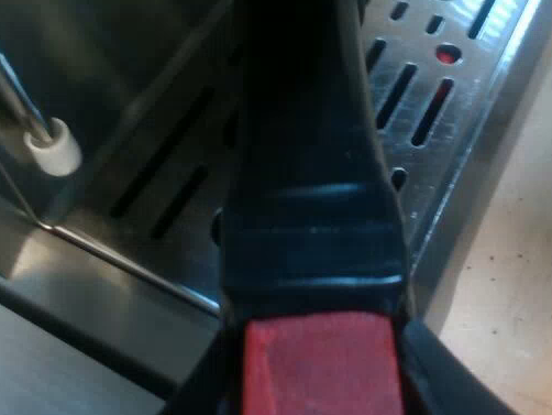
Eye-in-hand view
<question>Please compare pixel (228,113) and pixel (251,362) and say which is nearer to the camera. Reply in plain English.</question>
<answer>Pixel (251,362) sits closer.</answer>
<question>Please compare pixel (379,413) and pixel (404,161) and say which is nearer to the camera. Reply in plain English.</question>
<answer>Pixel (379,413) sits closer.</answer>
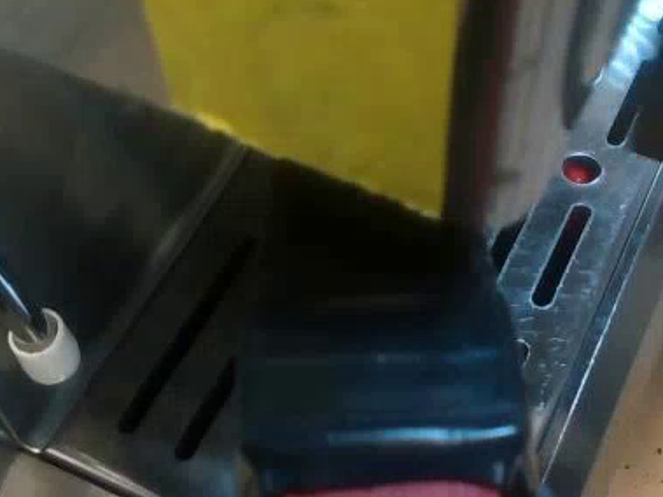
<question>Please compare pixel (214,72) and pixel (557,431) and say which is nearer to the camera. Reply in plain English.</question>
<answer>Pixel (214,72) sits closer.</answer>
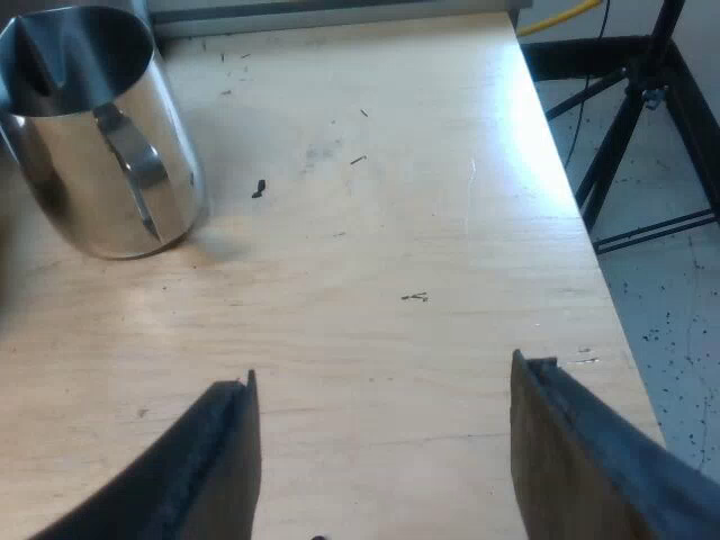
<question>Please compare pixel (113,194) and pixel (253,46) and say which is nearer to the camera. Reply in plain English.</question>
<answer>Pixel (113,194) sits closer.</answer>
